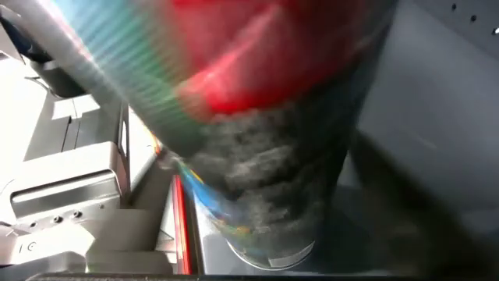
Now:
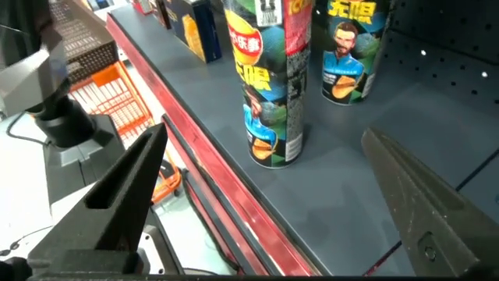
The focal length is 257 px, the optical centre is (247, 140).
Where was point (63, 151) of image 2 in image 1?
[58, 102]
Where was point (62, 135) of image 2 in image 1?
[59, 83]
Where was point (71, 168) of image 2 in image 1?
[59, 124]
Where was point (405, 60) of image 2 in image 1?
out of view
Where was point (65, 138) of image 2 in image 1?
[62, 87]
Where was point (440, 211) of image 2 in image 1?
on the gripper
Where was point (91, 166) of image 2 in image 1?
[78, 127]
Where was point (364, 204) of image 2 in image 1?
out of view
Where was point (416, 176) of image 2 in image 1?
on the gripper
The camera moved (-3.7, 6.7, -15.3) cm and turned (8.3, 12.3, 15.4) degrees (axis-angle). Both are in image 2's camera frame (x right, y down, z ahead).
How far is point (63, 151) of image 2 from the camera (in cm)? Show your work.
In image 1: (58, 102)
Lens distortion: small
With the camera's turn undone = (58, 102) rotated by (-8.3, -12.3, -15.4) degrees = (-44, 206)
Parallax in x = -44 − 63 = -107 px
Pixels from centre = -44 − 247 = -291 px
Depth = (focal length × move right − pixels from centre × move ahead) / parallax = (257 × (-3.7) − (-291) × (-15.3)) / (-107) = (-950.9 − 4452.3) / (-107) = -5403.2 / (-107) = 50.5 cm
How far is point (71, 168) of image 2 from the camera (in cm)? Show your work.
In image 1: (59, 124)
Lens distortion: small
With the camera's turn undone = (59, 124) rotated by (-8.3, -12.3, -15.4) degrees = (-39, 233)
Parallax in x = -39 − 71 = -110 px
Pixels from centre = -39 − 247 = -286 px
Depth = (focal length × move right − pixels from centre × move ahead) / parallax = (257 × (-3.7) − (-286) × (-15.3)) / (-110) = (-950.9 − 4375.8) / (-110) = -5326.7 / (-110) = 48.4 cm
